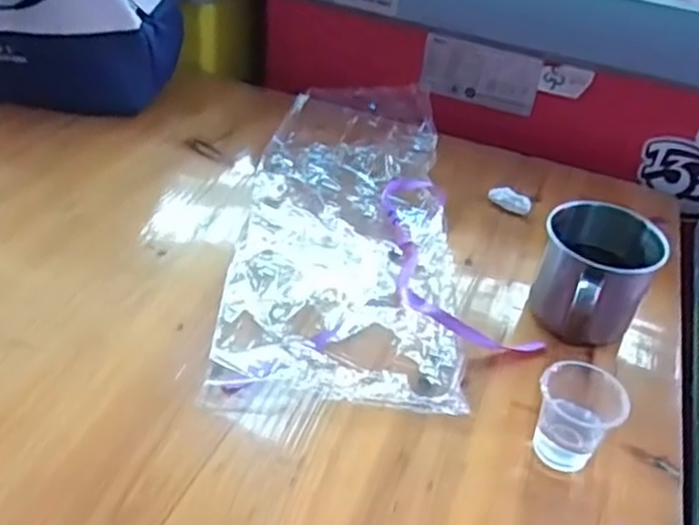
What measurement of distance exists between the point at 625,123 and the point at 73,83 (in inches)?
21.93

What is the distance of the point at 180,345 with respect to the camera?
19.50 inches

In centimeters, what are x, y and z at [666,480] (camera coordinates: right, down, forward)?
(19.7, 13.5, 45.2)

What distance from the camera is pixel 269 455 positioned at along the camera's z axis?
43.2 cm

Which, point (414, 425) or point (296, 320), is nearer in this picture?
point (414, 425)

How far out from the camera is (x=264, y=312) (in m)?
0.514

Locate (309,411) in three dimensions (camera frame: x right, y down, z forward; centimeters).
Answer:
(-2.5, 9.4, 45.8)

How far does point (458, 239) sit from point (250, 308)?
0.210m

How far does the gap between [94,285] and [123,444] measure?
0.151 meters

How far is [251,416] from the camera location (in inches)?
17.77

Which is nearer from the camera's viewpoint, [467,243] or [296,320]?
[296,320]

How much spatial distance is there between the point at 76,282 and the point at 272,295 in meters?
0.146

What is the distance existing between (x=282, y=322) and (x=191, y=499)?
14.4 centimetres

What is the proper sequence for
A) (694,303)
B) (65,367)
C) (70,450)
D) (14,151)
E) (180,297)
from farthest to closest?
1. (14,151)
2. (694,303)
3. (180,297)
4. (65,367)
5. (70,450)

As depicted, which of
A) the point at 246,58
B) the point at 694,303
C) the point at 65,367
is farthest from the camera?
the point at 246,58

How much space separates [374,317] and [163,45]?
391 mm

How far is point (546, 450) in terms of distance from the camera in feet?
1.477

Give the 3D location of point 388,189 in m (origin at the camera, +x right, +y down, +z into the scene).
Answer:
(0.035, -0.067, 0.662)

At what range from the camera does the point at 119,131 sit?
73.4 cm

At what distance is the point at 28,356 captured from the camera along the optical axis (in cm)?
47.5

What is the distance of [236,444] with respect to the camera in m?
0.436

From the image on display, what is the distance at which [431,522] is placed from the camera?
408 millimetres

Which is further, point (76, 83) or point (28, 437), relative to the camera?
point (76, 83)
